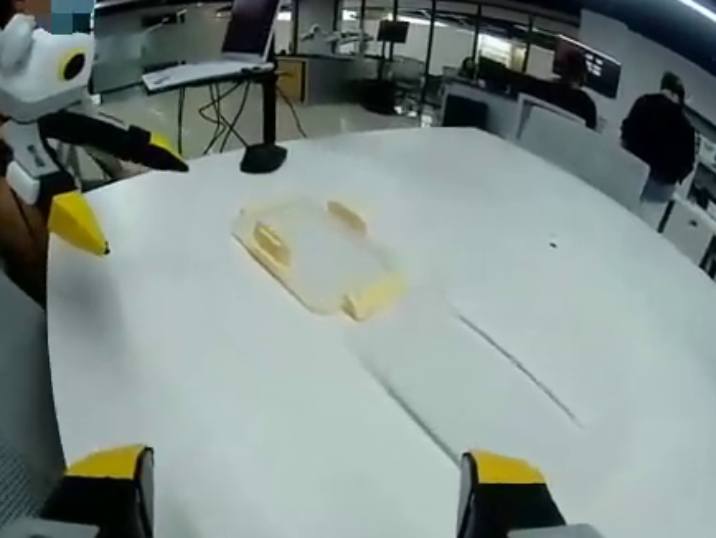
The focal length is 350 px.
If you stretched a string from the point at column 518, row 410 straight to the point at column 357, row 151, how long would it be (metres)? around 0.542 m
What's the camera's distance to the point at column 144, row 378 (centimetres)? around 20.2 cm
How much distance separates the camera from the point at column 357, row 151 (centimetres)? around 64.3 cm
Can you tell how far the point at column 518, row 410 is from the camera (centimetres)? around 23.2 cm
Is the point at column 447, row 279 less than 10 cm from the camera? no
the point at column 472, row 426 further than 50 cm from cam no
